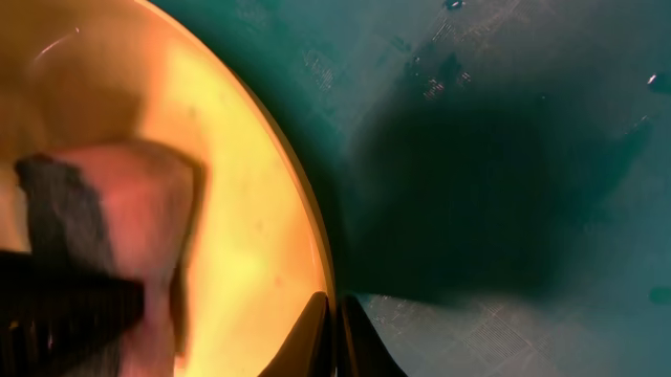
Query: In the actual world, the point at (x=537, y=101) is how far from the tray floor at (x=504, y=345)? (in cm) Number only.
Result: 6.7
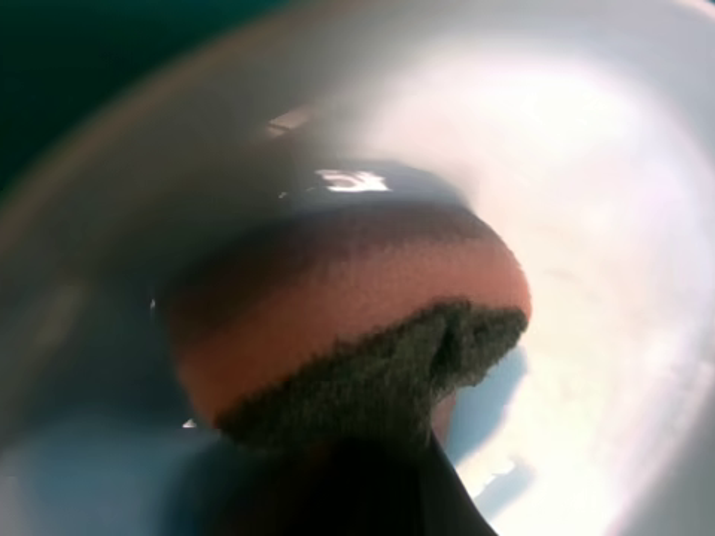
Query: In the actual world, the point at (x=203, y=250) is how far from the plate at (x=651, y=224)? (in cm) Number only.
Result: 9.0
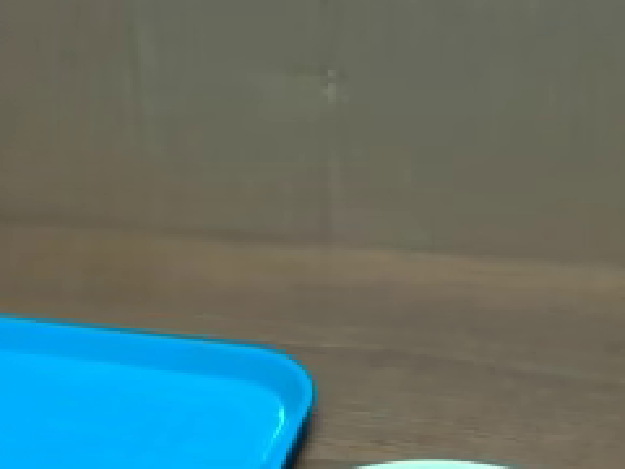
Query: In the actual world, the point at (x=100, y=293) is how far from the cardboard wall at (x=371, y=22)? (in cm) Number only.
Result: 26.1
